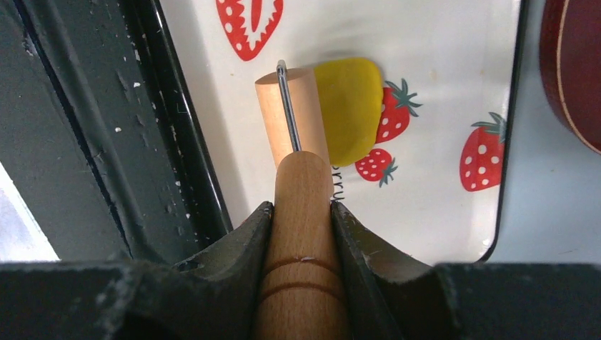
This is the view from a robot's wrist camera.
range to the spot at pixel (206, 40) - 22 cm
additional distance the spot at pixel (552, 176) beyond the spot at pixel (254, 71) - 9 cm
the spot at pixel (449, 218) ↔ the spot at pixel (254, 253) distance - 28 cm
